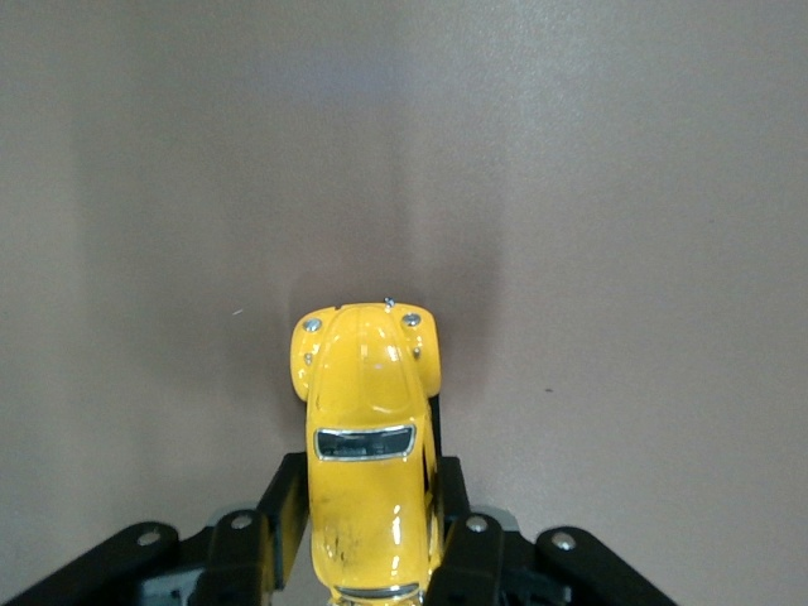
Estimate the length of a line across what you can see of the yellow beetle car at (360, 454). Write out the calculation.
Physical size ≈ 3.9 cm
Endpoints: (308, 460), (435, 446)
Size in the image = √((435 − 308)² + (460 − 446)²) = 128 px
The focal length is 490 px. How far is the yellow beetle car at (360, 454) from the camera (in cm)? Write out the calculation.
Distance = focal length × physical size ÷ size in the image = 490 × 3.9 ÷ 128 = 14.9 cm
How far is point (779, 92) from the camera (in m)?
0.159
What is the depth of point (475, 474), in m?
0.178
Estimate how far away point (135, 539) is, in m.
0.106
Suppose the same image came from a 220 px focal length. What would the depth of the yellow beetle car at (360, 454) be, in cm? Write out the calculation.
Distance = focal length × physical size ÷ size in the image = 220 × 3.9 ÷ 128 = 6.7 cm
